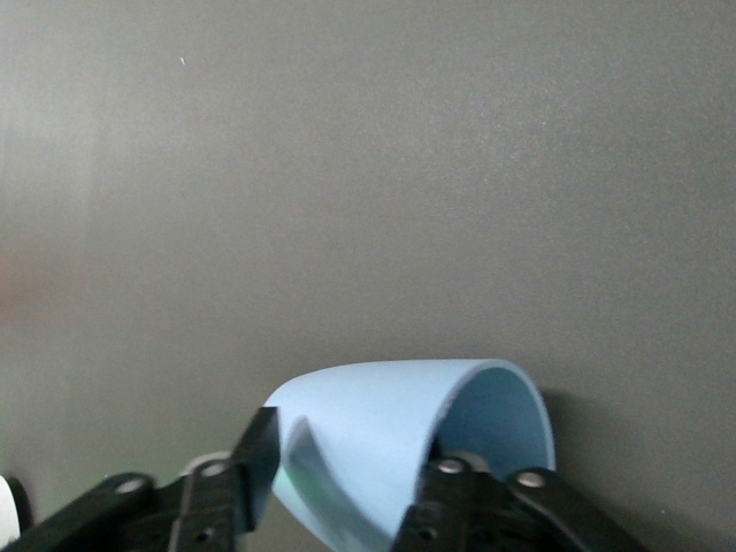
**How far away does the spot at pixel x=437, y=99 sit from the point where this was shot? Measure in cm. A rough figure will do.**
about 20 centimetres

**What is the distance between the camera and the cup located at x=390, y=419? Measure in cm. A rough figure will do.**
about 13 centimetres

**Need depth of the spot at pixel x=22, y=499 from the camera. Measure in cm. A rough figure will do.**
about 50 centimetres

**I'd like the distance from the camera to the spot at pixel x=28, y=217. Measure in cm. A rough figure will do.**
about 52 centimetres

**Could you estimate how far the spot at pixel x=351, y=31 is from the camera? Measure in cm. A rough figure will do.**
about 24 centimetres

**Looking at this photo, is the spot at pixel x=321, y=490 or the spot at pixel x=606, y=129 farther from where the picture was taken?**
the spot at pixel x=606, y=129

